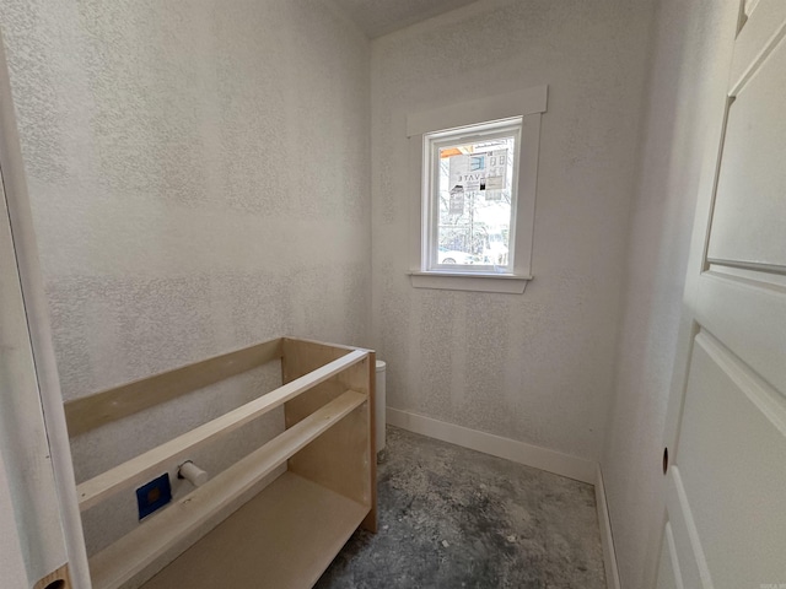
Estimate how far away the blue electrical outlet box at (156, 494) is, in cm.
109.3
